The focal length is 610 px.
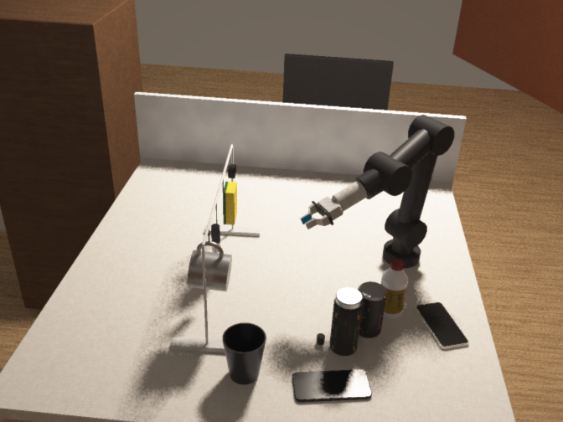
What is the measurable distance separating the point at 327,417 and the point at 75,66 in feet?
5.144

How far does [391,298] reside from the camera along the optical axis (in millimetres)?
1439

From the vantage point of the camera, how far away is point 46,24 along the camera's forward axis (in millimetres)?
2107

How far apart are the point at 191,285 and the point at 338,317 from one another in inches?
12.78

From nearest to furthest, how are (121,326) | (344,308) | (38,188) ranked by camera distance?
(344,308)
(121,326)
(38,188)

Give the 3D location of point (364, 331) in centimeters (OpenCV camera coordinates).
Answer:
(19.2, 27.9, 139.7)

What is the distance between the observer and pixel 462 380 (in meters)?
1.308

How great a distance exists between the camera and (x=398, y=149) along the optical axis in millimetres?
1442

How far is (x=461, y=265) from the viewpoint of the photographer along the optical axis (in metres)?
1.665

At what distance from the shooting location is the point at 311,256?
1679 millimetres

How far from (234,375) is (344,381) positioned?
23.4 centimetres

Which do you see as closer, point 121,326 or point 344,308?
point 344,308

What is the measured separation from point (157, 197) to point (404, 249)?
79.0cm

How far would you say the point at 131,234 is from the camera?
1.740 m

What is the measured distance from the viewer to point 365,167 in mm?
1424

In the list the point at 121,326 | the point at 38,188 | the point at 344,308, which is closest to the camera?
the point at 344,308

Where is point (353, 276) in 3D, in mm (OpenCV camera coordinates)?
(190, 175, 1608)

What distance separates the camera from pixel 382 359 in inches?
53.31

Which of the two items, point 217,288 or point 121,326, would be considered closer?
point 217,288

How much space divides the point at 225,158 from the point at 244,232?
0.449m

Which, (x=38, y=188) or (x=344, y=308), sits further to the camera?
(x=38, y=188)

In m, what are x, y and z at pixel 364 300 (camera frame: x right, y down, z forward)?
(0.186, 0.199, 1.353)

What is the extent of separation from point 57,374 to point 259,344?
0.429 meters
